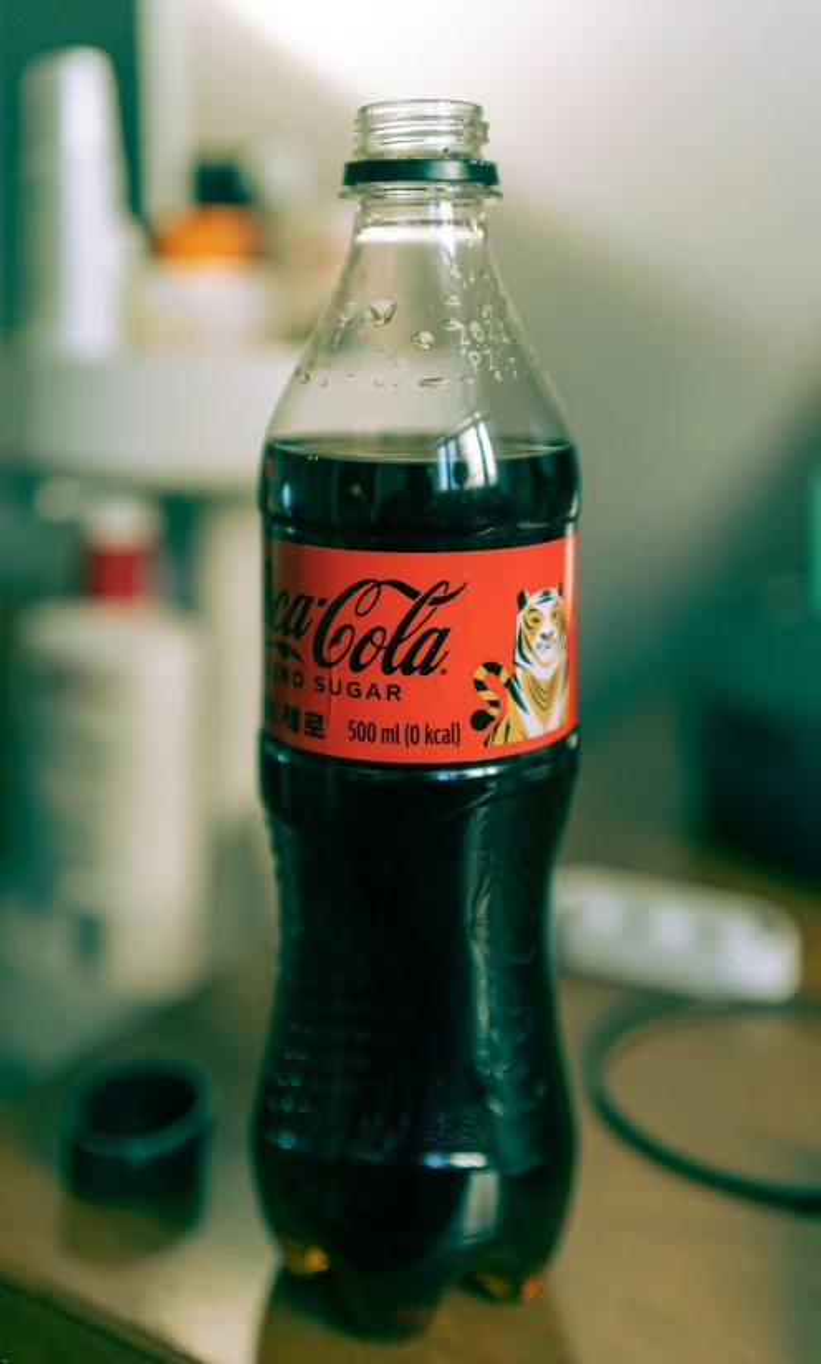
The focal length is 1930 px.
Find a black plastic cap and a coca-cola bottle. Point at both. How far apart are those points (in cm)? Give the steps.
Black plastic cap: at (136, 1133), depth ≈ 42.3 cm
Coca-cola bottle: at (421, 754), depth ≈ 36.5 cm
Offset in the image plane ≈ 10.5 cm
Depth offset = 42.3 − 36.5 = 5.8 cm
Total distance = √(offset in the image plane² + depth offset²) = √(10.5² + 5.8²) = 12.0 cm
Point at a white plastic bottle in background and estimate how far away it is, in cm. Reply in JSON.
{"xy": [116, 772], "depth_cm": 63.9}
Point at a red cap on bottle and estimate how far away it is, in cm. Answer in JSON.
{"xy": [120, 550], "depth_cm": 65.0}
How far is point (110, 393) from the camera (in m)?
0.623
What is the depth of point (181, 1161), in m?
0.411
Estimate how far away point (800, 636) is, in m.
0.557
